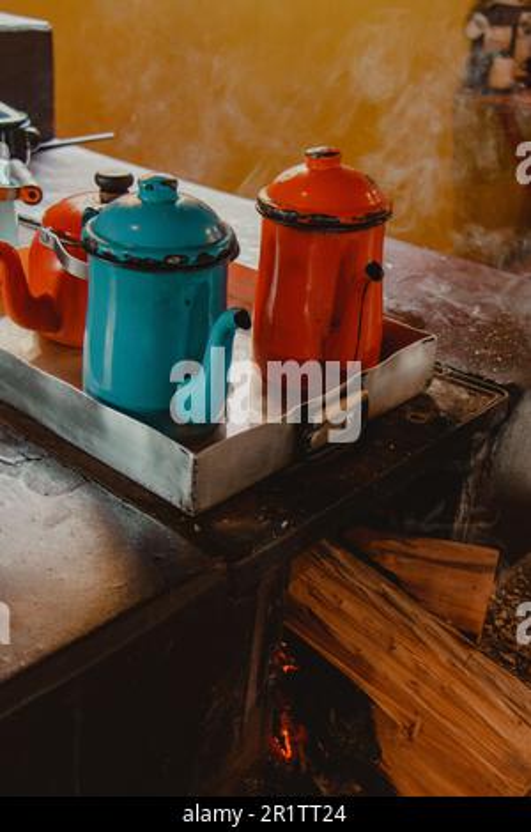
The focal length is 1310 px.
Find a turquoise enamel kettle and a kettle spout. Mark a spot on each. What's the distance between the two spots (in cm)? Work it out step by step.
Turquoise enamel kettle: pixel (156, 298), depth: about 107.3 cm
Kettle spout: pixel (211, 376), depth: about 107.6 cm
Offset across the image: about 7.8 cm
Depth offset = 107.6 - 107.3 = 0.3 cm
Total distance = sqrt(offset across the image^2 + depth offset^2) = sqrt(7.8^2 + 0.3^2) = 7.8 cm
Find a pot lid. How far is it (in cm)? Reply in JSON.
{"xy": [160, 229], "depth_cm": 105.6}
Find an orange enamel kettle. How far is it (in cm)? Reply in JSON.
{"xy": [321, 264], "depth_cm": 115.1}
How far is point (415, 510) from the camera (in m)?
1.495
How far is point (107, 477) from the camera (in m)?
1.138
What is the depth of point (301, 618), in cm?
144.5
